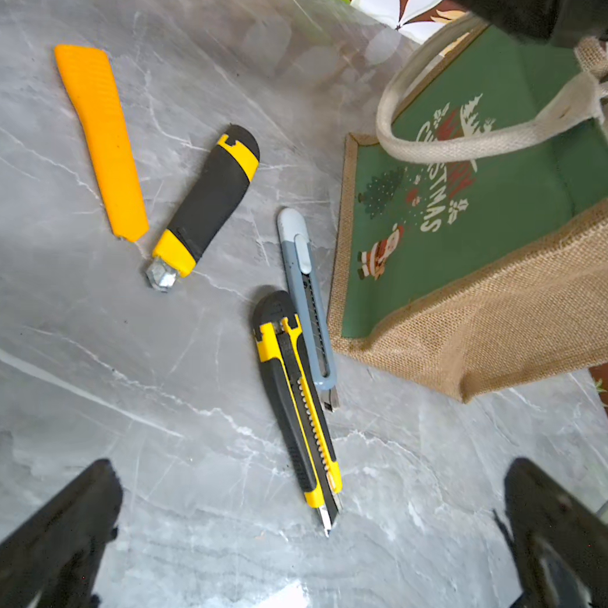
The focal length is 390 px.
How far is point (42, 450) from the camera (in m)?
0.20
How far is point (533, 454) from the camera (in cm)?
45.2
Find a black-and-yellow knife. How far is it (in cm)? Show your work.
Pixel: (283, 354)
Endpoints: (278, 419), (322, 407)
Span in the image = sqrt((322 - 278)^2 + (419 - 407)^2) = 46 px
Physical span: about 3.5 cm
Distance = focal length * physical span / span in the image = 390 * 3.5 / 46 = 29.7 cm
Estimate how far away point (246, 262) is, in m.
0.32
